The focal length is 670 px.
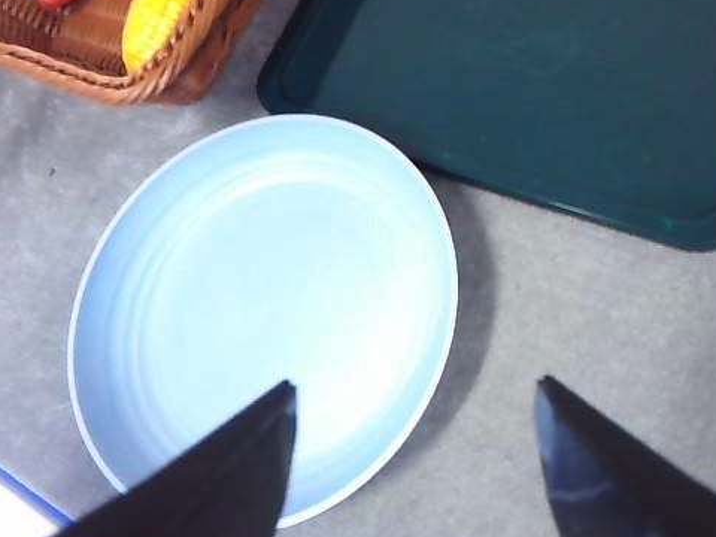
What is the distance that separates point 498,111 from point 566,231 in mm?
72

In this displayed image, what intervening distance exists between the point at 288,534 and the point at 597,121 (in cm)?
23.2

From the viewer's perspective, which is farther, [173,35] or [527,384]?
[173,35]

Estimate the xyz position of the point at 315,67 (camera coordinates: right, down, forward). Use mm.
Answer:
(-24, -113, 376)

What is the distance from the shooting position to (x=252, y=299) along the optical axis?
34.7 centimetres

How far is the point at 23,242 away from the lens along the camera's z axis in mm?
419

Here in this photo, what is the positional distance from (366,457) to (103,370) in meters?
0.159

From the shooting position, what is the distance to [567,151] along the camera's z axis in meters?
0.305

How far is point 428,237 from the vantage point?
31.9cm

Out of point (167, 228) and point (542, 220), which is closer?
point (542, 220)

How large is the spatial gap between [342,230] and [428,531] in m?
0.146

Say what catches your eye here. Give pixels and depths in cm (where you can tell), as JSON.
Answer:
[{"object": "basket", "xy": [15, 45]}, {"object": "light-blue plate", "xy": [261, 308], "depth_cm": 34.3}, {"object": "flat black tray", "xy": [552, 61], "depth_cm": 32.2}]

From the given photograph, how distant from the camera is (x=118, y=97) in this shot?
13.34 inches

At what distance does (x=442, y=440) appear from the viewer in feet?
0.952

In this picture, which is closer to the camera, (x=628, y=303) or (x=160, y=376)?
(x=628, y=303)

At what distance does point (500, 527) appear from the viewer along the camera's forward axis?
27.1 centimetres

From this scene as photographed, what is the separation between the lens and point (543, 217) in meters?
0.303

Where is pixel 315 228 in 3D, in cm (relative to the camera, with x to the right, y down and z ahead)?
(-2.2, -2.0, 34.7)
